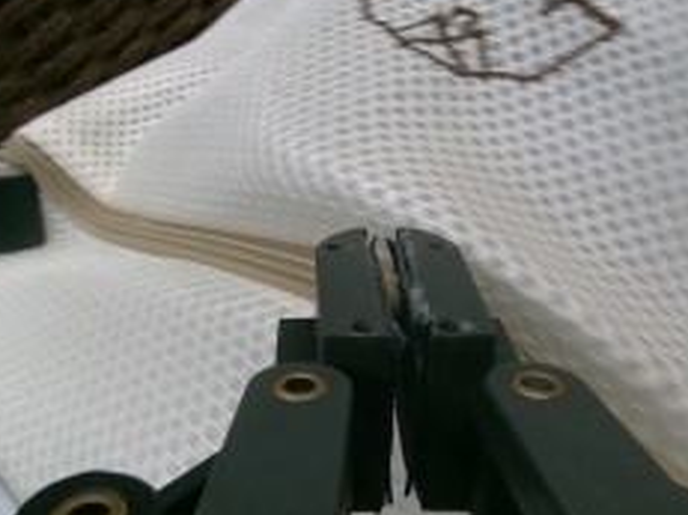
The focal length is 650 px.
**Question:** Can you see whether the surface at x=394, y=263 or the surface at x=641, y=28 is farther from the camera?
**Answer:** the surface at x=641, y=28

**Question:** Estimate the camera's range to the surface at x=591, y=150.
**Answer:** 0.118 m

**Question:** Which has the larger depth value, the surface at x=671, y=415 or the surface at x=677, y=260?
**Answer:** the surface at x=677, y=260

